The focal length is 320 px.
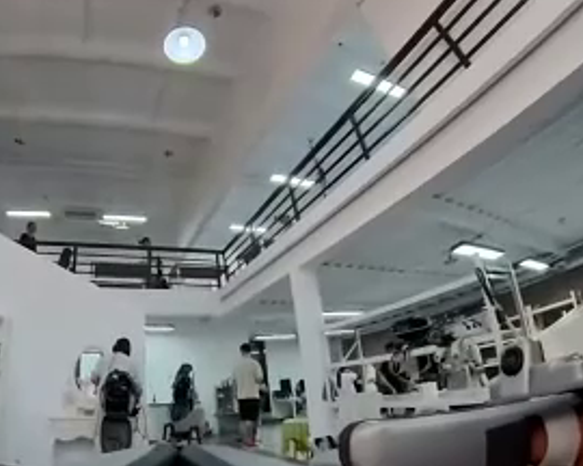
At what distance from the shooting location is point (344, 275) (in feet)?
17.175

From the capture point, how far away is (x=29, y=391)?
2399 mm

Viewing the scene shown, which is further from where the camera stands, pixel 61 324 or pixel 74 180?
pixel 74 180

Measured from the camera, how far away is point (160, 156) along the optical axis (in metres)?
6.790

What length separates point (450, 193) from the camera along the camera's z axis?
3.524 metres

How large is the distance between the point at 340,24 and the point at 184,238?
6689mm

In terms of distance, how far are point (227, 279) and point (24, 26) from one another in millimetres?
5584

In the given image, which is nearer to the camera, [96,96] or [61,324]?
[61,324]

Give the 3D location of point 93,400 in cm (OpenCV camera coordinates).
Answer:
(-204.5, 182.1, 276.3)

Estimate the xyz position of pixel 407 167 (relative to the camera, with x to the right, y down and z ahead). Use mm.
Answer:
(982, -557, 2898)

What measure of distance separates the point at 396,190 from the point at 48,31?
17.188 ft

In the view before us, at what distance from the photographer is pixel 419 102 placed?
3080mm

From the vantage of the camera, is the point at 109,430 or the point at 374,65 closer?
the point at 109,430

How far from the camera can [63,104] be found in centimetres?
492.9

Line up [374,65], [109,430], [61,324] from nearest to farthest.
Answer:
[109,430]
[61,324]
[374,65]

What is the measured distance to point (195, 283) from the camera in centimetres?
610.3

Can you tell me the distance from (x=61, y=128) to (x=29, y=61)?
1.542 m

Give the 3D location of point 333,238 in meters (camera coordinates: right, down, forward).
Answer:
(0.446, 0.054, 3.618)

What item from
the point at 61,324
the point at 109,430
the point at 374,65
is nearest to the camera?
the point at 109,430

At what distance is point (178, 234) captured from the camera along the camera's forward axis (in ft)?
30.990

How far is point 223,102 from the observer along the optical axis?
6.206 metres

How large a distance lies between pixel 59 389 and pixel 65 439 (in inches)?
24.18

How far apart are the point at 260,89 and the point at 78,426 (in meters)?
5.532
